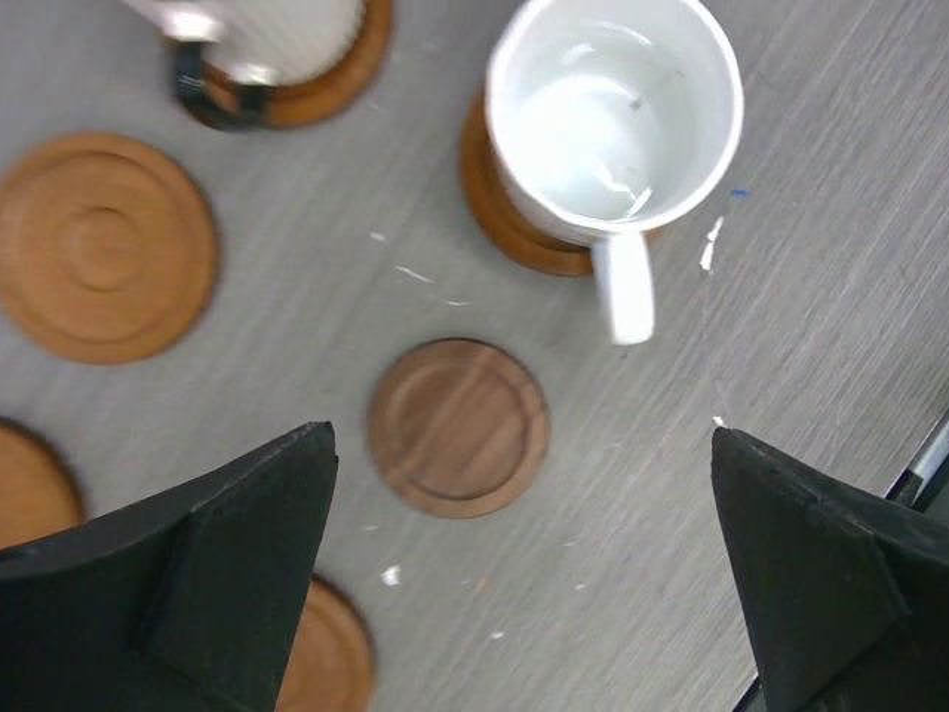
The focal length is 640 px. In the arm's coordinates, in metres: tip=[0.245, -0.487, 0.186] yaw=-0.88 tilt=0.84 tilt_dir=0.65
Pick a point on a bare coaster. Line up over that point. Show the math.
Bare coaster: pixel (455, 427)
Where the gripper would land: (511, 383)
Offset right in the image ~ -0.027 m
Offset up in the image ~ -0.022 m
Image right, in the arm's axes = (cos(yaw), sin(yaw)) = (cos(-0.88), sin(-0.88)) = (0.637, -0.771)
Image up, in the arm's axes = (-sin(yaw), cos(yaw)) = (0.771, 0.637)
Move = offset right * image right + offset up * image up = -0.027 * (0.637, -0.771) + (-0.022) * (0.771, 0.637) = (-0.034, 0.007) m
Target = tip + move = (0.245, -0.487) + (-0.034, 0.007) = (0.211, -0.480) m
Length of the move = sqrt((-0.034)**2 + 0.007**2) = 0.035 m
Lined up already (within 0.02 m)? 0.035 >= 0.02, so no
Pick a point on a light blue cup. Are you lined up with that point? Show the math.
Light blue cup: pixel (613, 119)
Where the gripper would land: (511, 383)
Offset right in the image ~ 0.048 m
Offset up in the image ~ 0.124 m
Image right, in the arm's axes = (cos(yaw), sin(yaw)) = (cos(-0.88), sin(-0.88)) = (0.637, -0.771)
Image up, in the arm's axes = (-sin(yaw), cos(yaw)) = (0.771, 0.637)
Move = offset right * image right + offset up * image up = 0.048 * (0.637, -0.771) + 0.124 * (0.771, 0.637) = (0.126, 0.042) m
Target = tip + move = (0.245, -0.487) + (0.126, 0.042) = (0.371, -0.445) m
Length of the move = sqrt(0.126**2 + 0.042**2) = 0.133 m
Lined up (within 0.02 m)? 0.133 >= 0.02, so no
